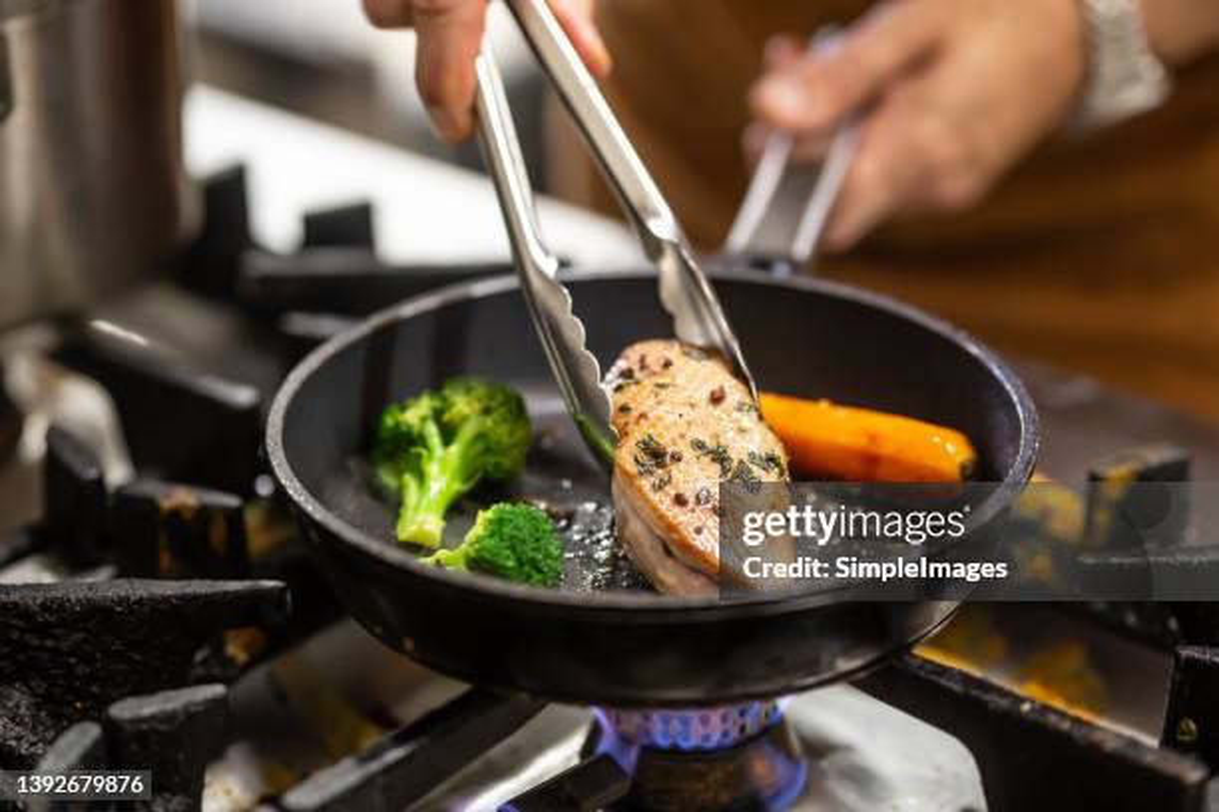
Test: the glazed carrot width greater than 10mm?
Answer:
Yes
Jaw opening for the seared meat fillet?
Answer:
About 52mm
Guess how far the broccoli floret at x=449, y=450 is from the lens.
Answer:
About 691mm
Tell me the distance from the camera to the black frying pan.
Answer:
About 736mm
